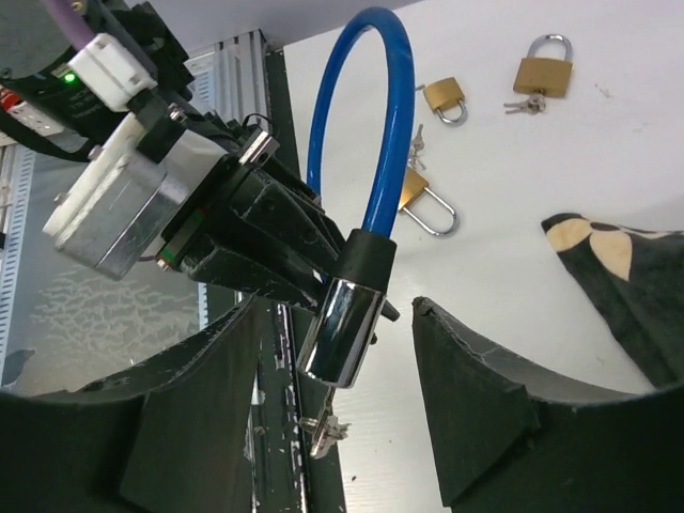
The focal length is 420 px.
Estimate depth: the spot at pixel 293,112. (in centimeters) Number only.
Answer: 67
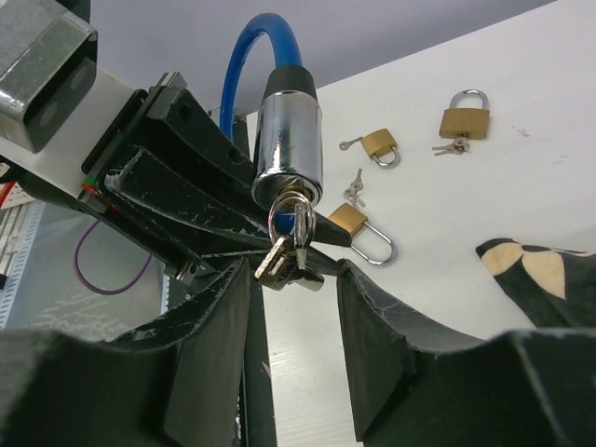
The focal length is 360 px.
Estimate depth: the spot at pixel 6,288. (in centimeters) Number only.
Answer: 72
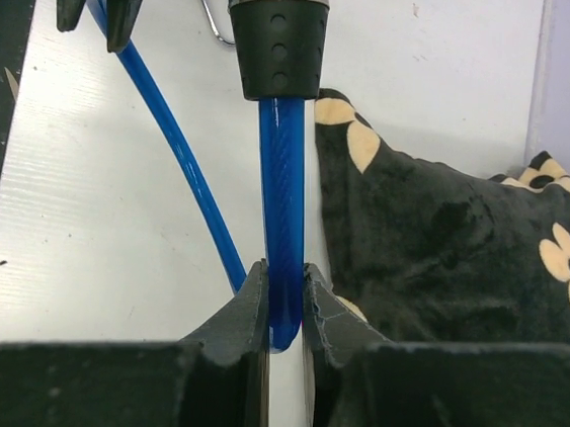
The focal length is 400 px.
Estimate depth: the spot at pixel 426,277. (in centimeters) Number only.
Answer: 38
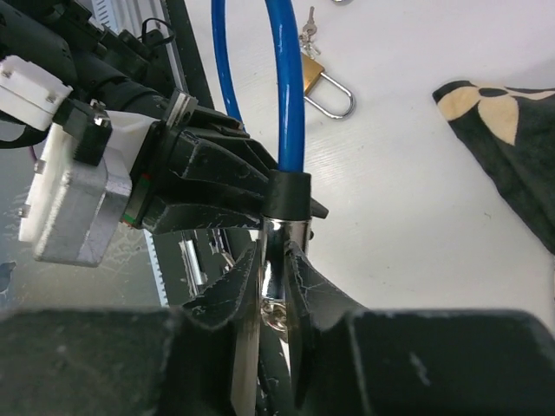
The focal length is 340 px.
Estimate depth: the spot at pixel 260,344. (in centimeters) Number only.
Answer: 49
